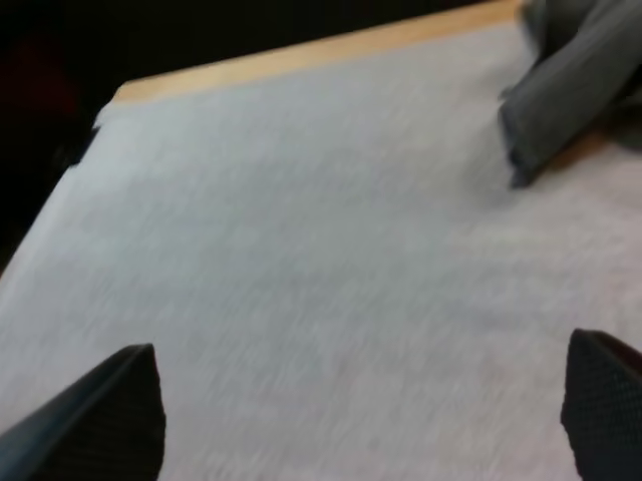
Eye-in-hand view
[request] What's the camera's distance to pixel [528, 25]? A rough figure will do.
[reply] Pixel [528, 25] sits about 0.48m away.
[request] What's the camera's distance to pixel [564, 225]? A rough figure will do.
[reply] Pixel [564, 225] sits about 0.44m away.
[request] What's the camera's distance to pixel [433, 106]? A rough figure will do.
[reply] Pixel [433, 106] sits about 0.57m away.
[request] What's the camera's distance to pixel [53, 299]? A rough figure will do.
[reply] Pixel [53, 299] sits about 0.69m away.
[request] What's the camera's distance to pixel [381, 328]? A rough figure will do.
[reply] Pixel [381, 328] sits about 0.46m away.
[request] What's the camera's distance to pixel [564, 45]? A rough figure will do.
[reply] Pixel [564, 45] sits about 0.47m away.
